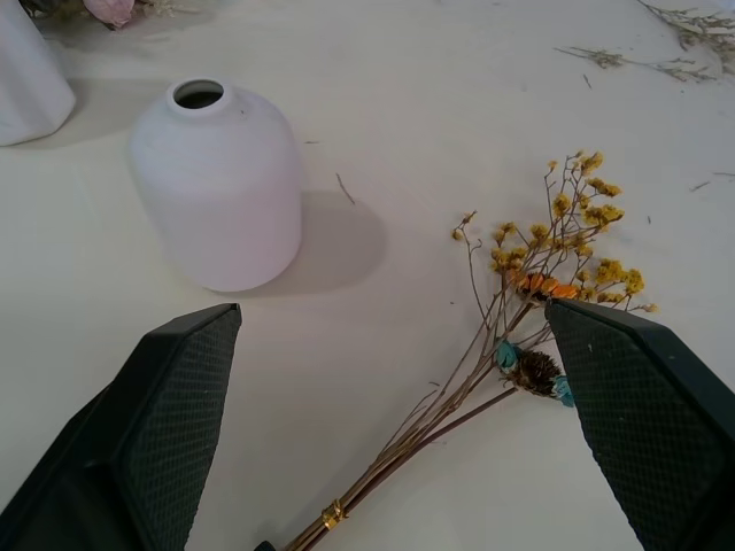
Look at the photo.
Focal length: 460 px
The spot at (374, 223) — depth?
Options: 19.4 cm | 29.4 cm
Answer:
29.4 cm
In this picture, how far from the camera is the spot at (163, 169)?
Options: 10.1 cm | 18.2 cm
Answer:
18.2 cm
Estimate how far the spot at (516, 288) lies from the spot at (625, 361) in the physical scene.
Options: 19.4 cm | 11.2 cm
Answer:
19.4 cm
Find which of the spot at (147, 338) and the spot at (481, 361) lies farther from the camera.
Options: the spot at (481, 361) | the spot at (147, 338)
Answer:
the spot at (481, 361)
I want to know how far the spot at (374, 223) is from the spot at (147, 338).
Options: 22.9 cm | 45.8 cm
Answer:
22.9 cm
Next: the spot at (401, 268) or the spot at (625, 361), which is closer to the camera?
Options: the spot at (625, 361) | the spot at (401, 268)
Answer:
the spot at (625, 361)
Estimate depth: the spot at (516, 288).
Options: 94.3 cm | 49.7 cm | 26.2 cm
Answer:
26.2 cm
